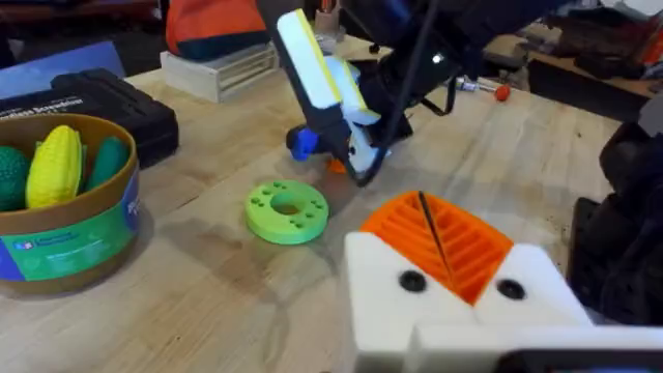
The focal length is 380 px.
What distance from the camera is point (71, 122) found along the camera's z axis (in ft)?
1.10

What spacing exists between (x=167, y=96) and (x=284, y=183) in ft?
0.98

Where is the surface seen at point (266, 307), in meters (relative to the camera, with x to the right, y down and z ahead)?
(-0.053, 0.101, 0.325)

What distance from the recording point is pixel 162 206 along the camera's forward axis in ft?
1.32

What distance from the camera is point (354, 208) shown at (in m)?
0.45

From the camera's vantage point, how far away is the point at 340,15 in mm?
929

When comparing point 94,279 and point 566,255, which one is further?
point 566,255

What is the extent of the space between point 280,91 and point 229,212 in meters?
0.33

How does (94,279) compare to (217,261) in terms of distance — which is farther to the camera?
(217,261)

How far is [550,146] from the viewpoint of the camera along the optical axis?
64.7 cm

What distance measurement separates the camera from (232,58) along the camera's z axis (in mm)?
630

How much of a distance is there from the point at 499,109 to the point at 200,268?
64.9 centimetres

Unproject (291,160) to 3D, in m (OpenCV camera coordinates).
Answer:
(-0.050, -0.041, 0.508)

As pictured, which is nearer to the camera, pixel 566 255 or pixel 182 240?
pixel 182 240

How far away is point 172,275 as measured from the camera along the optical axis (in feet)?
1.10

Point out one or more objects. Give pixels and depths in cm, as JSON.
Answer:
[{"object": "green disc", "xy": [287, 210], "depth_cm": 41.9}, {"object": "blue screwdriver", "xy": [304, 143], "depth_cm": 45.7}, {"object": "bucket", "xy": [71, 244], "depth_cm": 27.6}, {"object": "black case", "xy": [104, 98], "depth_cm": 44.6}]

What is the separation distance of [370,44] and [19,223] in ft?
2.88

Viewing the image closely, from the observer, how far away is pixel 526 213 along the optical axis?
19.10 inches
